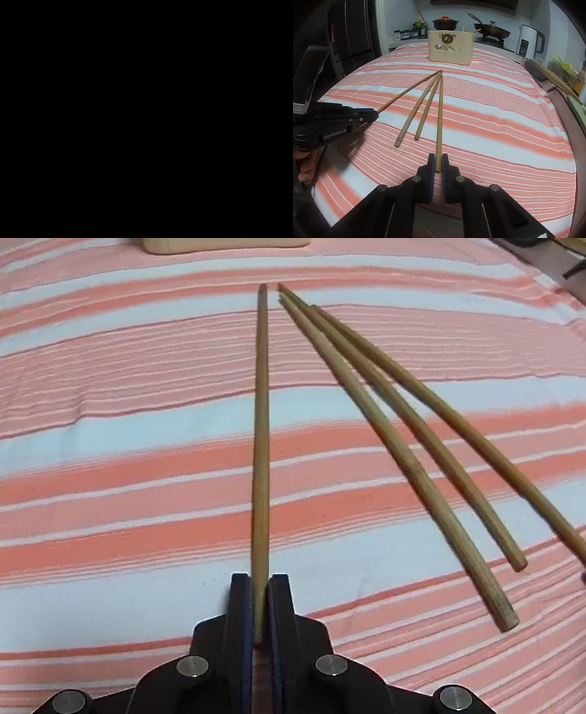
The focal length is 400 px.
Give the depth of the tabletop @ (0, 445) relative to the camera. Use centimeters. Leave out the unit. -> 15.3
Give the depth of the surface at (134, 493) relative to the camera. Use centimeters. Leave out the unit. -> 14.5
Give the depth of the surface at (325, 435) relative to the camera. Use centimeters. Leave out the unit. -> 17.3
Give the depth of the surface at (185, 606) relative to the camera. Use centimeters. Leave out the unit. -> 12.0
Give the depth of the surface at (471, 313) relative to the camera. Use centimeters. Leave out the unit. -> 27.8
